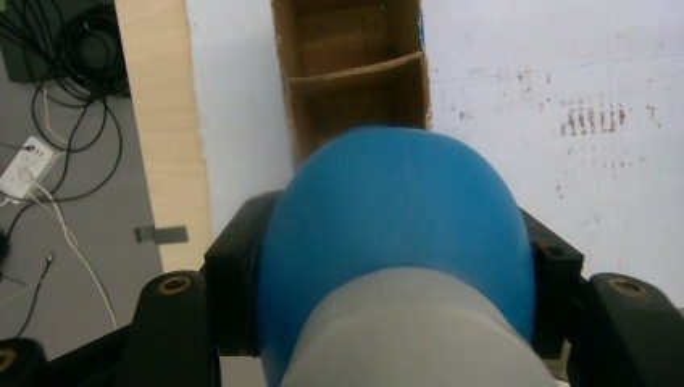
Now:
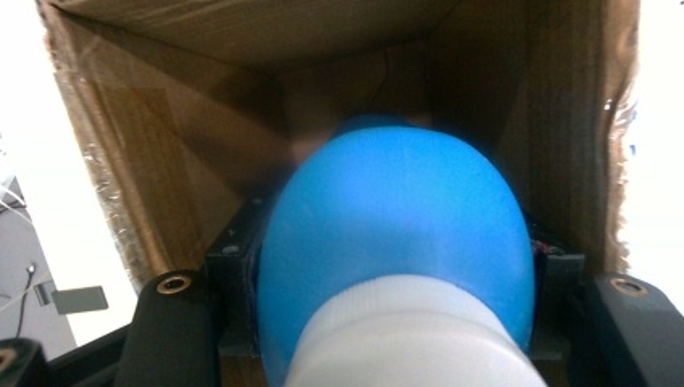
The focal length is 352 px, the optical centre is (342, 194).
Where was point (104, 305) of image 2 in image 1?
[186, 240]
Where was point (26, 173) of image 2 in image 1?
[149, 150]
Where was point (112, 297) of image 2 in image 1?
[191, 234]
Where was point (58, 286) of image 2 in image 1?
[156, 225]
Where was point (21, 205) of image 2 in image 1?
[140, 171]
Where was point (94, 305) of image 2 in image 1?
[179, 239]
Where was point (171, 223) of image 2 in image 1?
[298, 144]
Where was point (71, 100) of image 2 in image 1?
[284, 100]
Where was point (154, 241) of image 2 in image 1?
[296, 146]
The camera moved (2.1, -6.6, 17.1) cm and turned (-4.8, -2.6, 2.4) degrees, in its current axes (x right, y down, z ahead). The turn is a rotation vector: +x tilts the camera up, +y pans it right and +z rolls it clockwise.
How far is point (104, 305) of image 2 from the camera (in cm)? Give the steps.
Same point in image 1: (186, 240)
Lens distortion: small
With the camera's turn undone = (186, 240) rotated by (4.8, 2.6, -2.4) degrees = (207, 216)
Parallax in x = 207 − 104 = 103 px
Pixels from centre = 207 − 342 = -135 px
Depth = (focal length × move right − pixels from centre × move ahead) ÷ parallax = (352 × 2.1 − (-135) × 17.1) ÷ 103 = (739.2 − (-2308.5)) ÷ 103 = 3047.7 ÷ 103 = 29.6 cm
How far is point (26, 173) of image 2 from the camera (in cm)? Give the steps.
Same point in image 1: (149, 150)
Lens distortion: small
With the camera's turn undone = (149, 150) rotated by (4.8, 2.6, -2.4) degrees = (165, 129)
Parallax in x = 165 − 26 = 139 px
Pixels from centre = 165 − 342 = -177 px
Depth = (focal length × move right − pixels from centre × move ahead) ÷ parallax = (352 × 2.1 − (-177) × 17.1) ÷ 139 = (739.2 − (-3026.7)) ÷ 139 = 3765.9 ÷ 139 = 27.1 cm
